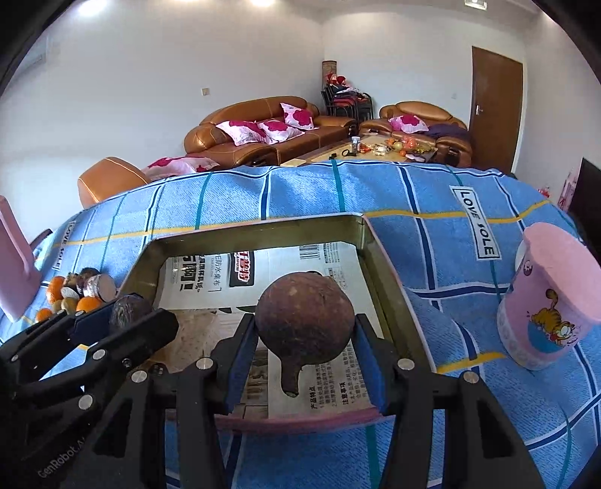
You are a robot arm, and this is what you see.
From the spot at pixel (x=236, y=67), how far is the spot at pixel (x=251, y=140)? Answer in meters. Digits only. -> 1.30
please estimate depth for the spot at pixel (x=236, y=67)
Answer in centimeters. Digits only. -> 199
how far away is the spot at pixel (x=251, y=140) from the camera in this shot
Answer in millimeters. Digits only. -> 1867
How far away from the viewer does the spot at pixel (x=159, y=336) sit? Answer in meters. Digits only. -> 0.10
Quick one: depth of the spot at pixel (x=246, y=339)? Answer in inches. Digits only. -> 4
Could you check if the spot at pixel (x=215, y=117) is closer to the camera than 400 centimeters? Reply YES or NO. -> YES.
